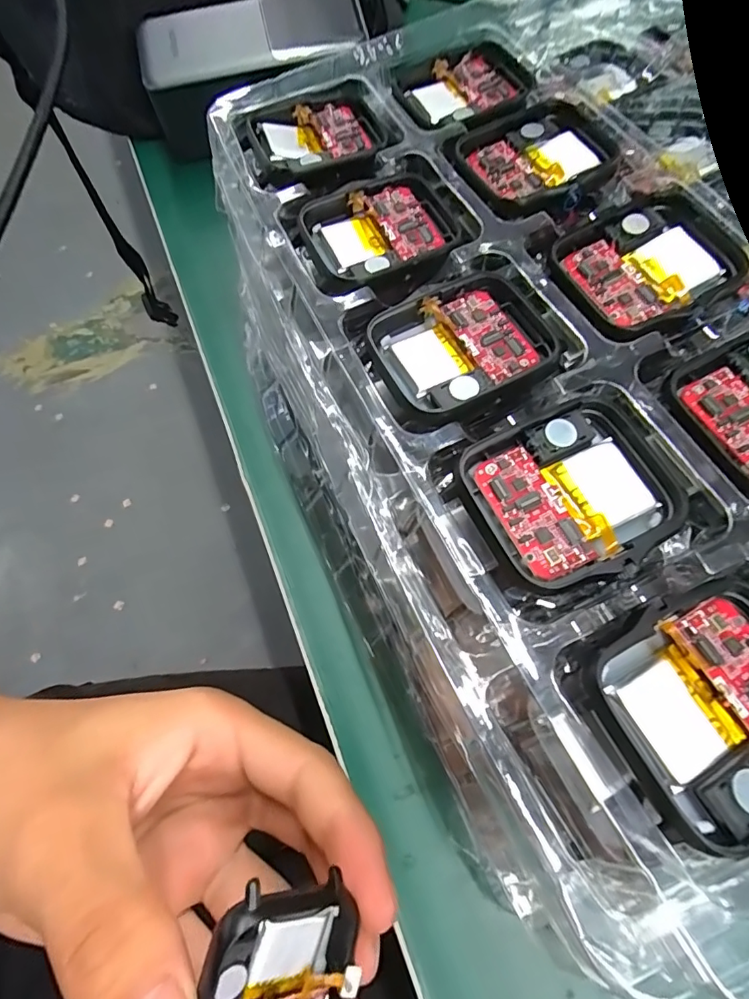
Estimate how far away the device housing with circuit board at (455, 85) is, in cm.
17.6
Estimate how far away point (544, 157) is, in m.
0.15
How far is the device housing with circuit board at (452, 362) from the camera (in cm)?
13.0
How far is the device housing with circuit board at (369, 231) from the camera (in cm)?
15.1
